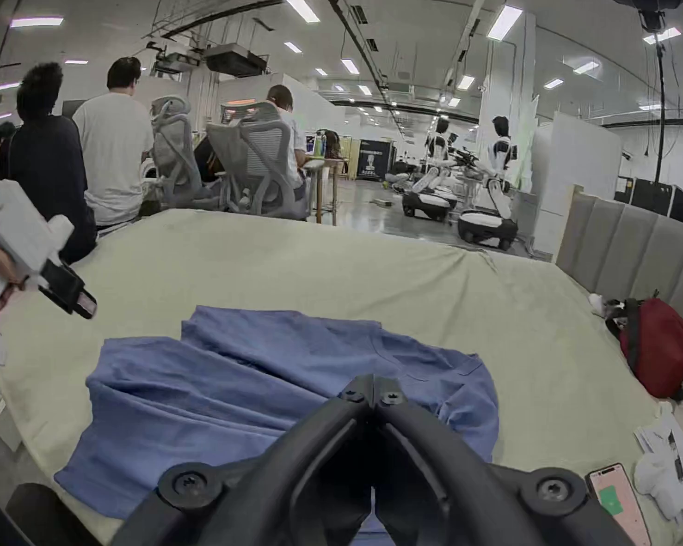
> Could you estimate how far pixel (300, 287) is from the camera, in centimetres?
Close to 61.6 centimetres.
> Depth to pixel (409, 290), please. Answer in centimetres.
63.4 centimetres or so.
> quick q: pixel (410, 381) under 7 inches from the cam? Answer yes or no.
No
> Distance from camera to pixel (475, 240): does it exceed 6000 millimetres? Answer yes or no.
No
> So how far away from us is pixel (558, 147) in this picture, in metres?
Close to 2.065 metres.
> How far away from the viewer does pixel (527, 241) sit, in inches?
Estimated at 104.5 inches.
